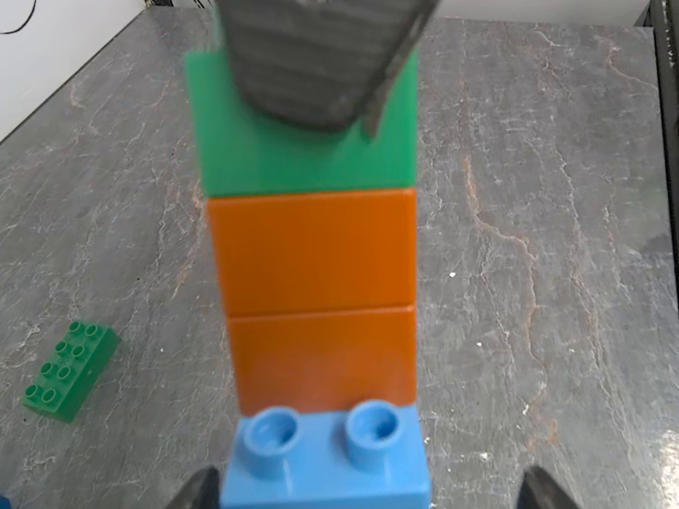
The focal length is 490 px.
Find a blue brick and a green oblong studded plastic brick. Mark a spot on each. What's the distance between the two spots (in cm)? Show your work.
Blue brick: pixel (324, 499), depth: about 7.3 cm
Green oblong studded plastic brick: pixel (67, 375), depth: about 34.4 cm
Difference in the image plane: about 21.4 cm
Depth difference = 34.4 - 7.3 = 27.1 cm
Distance = sqrt(difference in the image plane^2 + depth difference^2) = sqrt(21.4^2 + 27.1^2) = 34.5 cm
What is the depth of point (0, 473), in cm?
33.1
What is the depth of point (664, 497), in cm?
27.2
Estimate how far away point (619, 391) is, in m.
0.311
